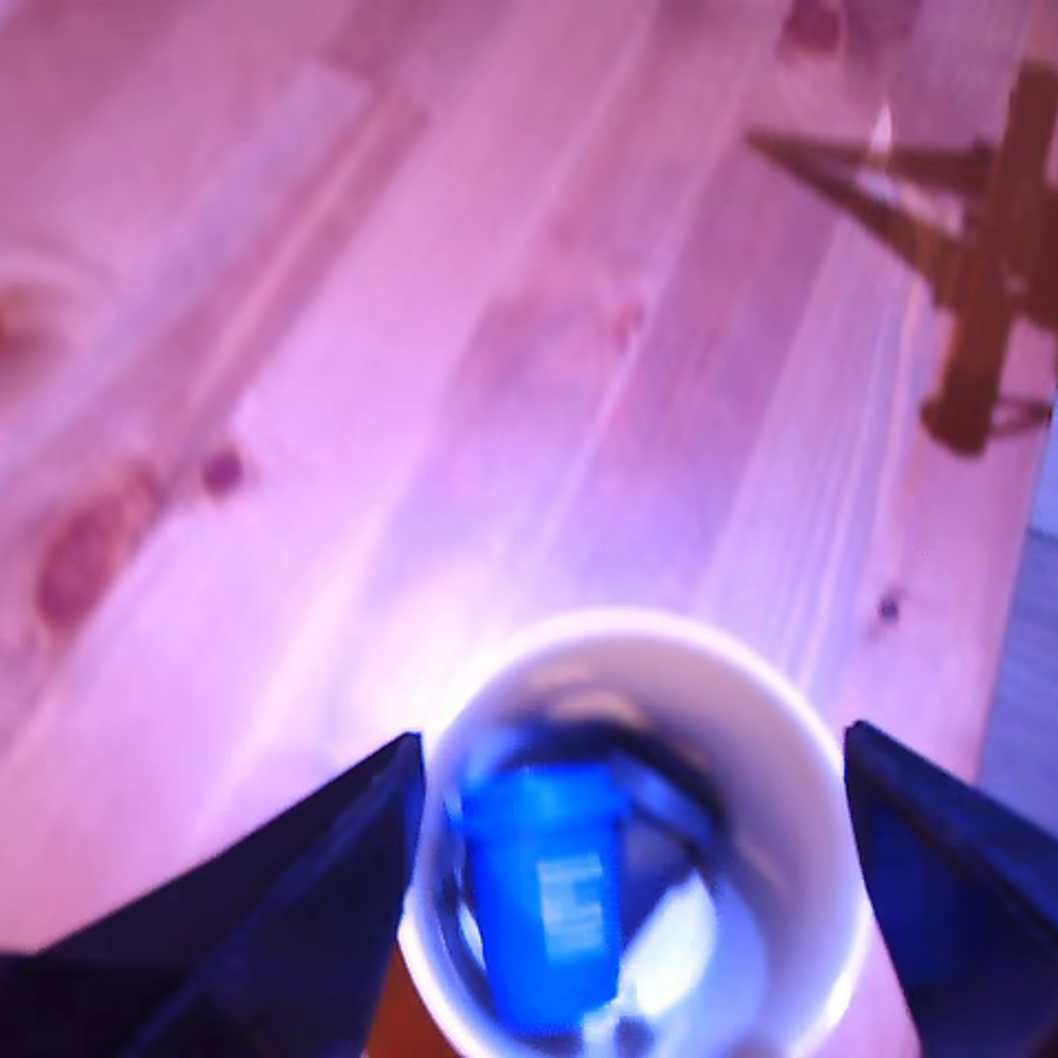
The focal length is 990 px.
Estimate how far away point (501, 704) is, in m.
0.189
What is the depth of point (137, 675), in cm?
24.9
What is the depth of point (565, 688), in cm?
20.2
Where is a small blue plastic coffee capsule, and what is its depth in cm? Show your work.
Pixel: (536, 825)
Edges: (474, 900), (618, 900)
Apparent span = 618 - 474 = 144 px
True span ~ 2.7 cm
Depth = focal length * true span / apparent span = 990 * 2.7 / 144 = 18.6 cm
